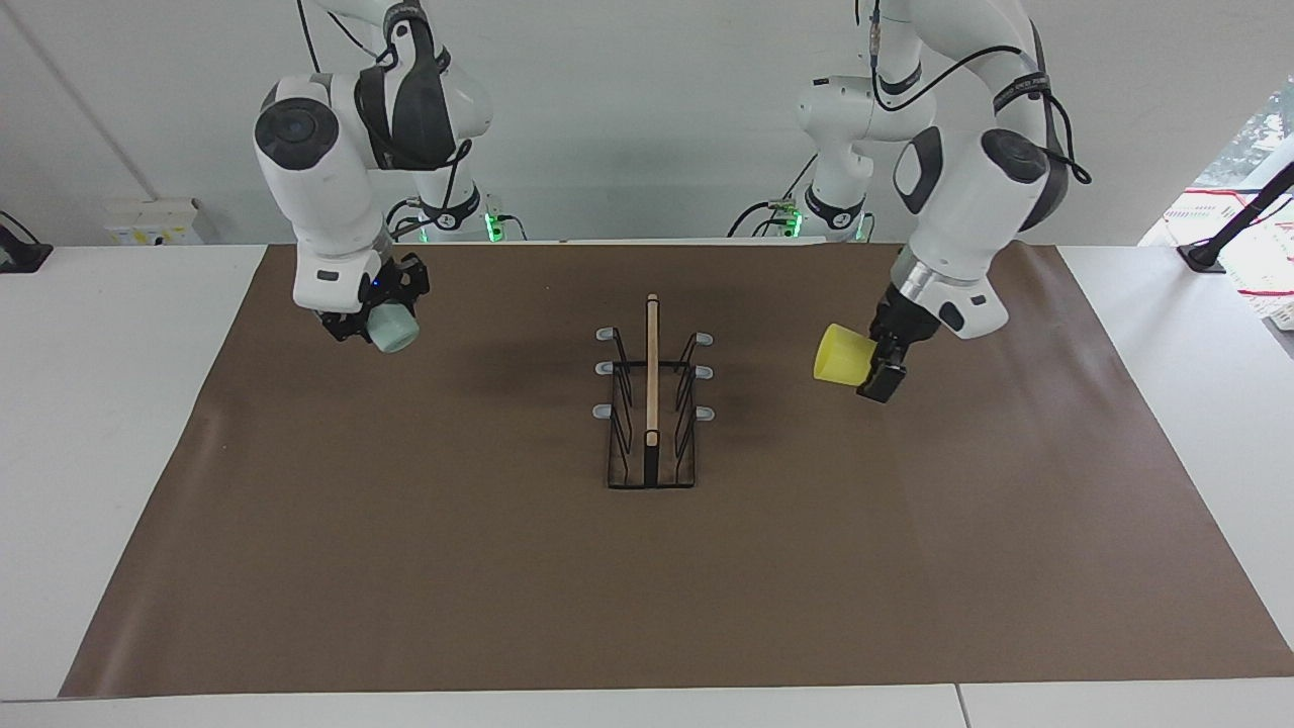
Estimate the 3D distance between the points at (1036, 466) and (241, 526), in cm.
120.3
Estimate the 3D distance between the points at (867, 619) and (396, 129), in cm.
82.6
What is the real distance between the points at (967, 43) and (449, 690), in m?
1.01
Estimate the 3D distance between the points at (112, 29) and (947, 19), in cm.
179.2
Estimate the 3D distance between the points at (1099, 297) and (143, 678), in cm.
164.2
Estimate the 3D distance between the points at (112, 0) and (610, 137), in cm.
117.7
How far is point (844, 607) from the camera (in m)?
0.85
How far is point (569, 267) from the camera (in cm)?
120.7
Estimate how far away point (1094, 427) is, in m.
1.02
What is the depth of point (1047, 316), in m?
1.16
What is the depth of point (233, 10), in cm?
143.4
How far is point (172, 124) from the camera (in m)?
1.67
